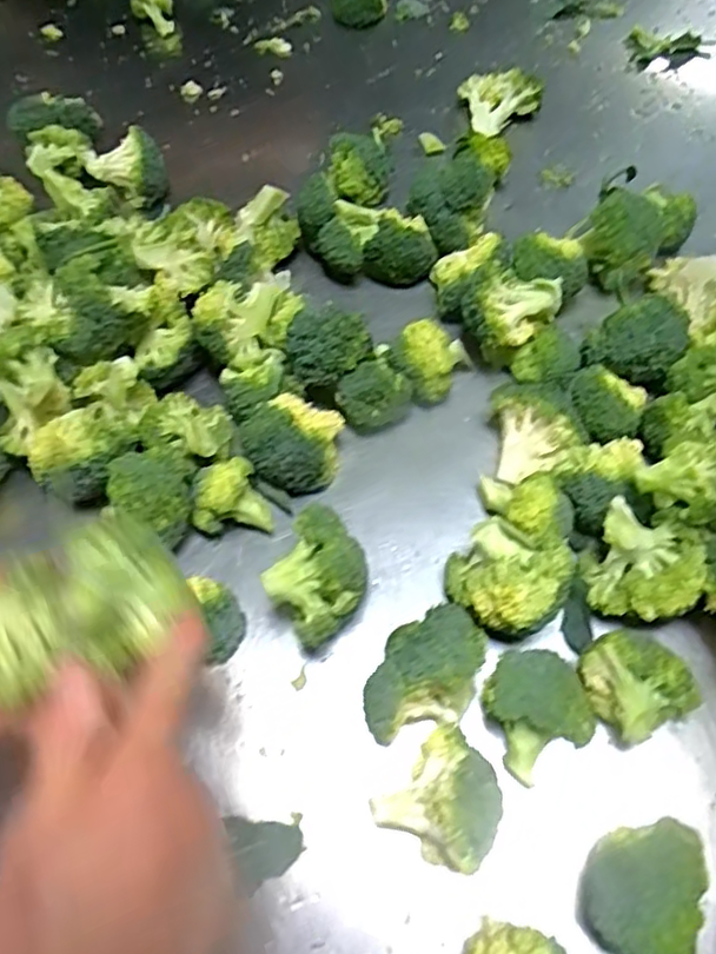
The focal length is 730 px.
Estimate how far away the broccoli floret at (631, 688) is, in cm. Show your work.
Endpoints: (605, 633), (660, 727)
Physical span: about 5.7 cm
Span in pixels = sqrt((660 - 605)^2 + (727 - 633)^2) = 109 px
Depth = focal length * physical span / span in pixels = 730 * 5.7 / 109 = 38.2 cm
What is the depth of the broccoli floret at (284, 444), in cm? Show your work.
Endpoints: (237, 426), (344, 426)
Physical span: about 6.7 cm
Span in pixels = 344 - 237 = 107 px
Depth = focal length * physical span / span in pixels = 730 * 6.7 / 107 = 45.7 cm
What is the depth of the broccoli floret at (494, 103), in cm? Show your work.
Endpoints: (457, 95), (542, 95)
Physical span: about 7.2 cm
Span in pixels = 542 - 457 = 85 px
Depth = focal length * physical span / span in pixels = 730 * 7.2 / 85 = 61.8 cm
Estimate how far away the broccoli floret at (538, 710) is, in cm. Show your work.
Endpoints: (489, 676), (532, 783)
Physical span: about 5.8 cm
Span in pixels = sqrt((532 - 489)^2 + (783 - 676)^2) = 115 px
Depth = focal length * physical span / span in pixels = 730 * 5.8 / 115 = 36.8 cm
